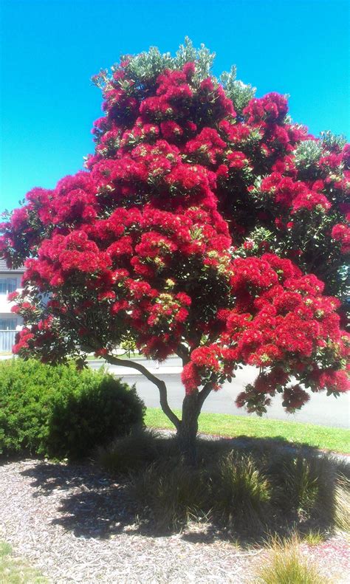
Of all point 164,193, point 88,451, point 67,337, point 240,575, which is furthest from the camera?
point 88,451

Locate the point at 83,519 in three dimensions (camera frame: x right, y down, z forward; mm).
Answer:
(-916, 2285, 4453)

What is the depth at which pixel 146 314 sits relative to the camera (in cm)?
360

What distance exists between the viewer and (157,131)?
4.60 m

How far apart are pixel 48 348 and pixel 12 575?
2.21m

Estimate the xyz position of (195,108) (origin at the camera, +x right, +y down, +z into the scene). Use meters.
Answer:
(0.23, -2.07, 4.98)

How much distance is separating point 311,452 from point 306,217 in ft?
14.1

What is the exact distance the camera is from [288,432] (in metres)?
8.81

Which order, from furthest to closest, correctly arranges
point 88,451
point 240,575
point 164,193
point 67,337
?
1. point 88,451
2. point 67,337
3. point 164,193
4. point 240,575

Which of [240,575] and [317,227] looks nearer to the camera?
[240,575]

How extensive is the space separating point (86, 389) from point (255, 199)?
3.87 m

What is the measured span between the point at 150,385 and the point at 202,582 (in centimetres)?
1219

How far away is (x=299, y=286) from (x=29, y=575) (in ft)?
10.2

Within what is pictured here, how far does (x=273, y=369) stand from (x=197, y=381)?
0.62 m

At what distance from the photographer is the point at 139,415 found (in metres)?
6.88

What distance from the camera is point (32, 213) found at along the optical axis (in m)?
4.71

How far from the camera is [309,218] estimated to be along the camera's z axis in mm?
4121

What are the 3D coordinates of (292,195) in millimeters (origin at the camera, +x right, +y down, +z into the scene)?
(1113, -914, 4188)

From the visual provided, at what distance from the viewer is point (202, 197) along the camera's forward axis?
13.5 feet

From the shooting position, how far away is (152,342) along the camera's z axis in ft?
12.2

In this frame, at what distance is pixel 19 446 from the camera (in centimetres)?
617

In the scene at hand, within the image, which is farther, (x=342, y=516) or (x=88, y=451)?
(x=88, y=451)

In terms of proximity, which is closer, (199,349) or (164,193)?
(199,349)
